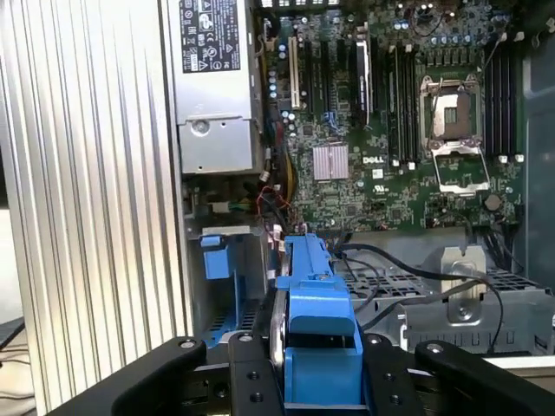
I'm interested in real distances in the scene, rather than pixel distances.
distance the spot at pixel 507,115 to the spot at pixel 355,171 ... 8.1 inches
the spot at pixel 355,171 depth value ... 17.6 inches
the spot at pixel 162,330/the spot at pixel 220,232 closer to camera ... the spot at pixel 220,232
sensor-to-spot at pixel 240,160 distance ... 12.0 inches
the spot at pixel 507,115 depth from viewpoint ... 17.1 inches
